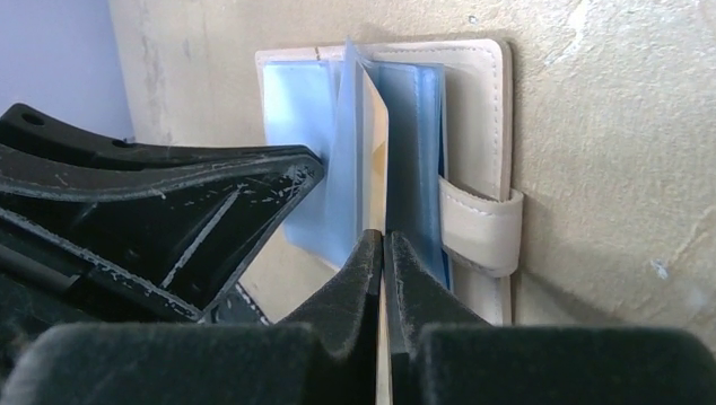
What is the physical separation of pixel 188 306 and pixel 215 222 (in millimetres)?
37

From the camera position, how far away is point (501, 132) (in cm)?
13.2

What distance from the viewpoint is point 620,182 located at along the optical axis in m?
0.107

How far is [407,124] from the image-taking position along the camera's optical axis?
0.501 ft

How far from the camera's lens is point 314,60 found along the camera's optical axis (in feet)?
0.676

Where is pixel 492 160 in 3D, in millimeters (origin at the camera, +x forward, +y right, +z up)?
(139, 39, 12)

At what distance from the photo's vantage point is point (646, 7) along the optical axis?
93 mm

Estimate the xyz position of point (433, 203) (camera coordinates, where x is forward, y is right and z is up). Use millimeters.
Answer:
(148, 23, 0)

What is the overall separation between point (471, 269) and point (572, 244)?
0.114 feet

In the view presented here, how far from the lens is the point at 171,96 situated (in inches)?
17.96

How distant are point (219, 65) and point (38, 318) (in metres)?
0.189

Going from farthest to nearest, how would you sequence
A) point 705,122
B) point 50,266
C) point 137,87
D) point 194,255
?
point 137,87 → point 194,255 → point 50,266 → point 705,122

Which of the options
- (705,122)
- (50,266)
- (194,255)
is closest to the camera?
(705,122)

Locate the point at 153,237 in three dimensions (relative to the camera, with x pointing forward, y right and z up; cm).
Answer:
(19.2, -7.8, -1.3)

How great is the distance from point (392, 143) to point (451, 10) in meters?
0.046

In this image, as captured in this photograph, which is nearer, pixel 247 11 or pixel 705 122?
pixel 705 122

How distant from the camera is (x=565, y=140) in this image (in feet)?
0.383

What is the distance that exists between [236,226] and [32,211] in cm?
6.9

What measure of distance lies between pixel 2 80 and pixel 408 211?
2.221ft

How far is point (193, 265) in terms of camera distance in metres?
0.203

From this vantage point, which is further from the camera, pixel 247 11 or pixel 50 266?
pixel 247 11

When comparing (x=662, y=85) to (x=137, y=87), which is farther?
(x=137, y=87)

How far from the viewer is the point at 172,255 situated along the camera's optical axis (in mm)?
198
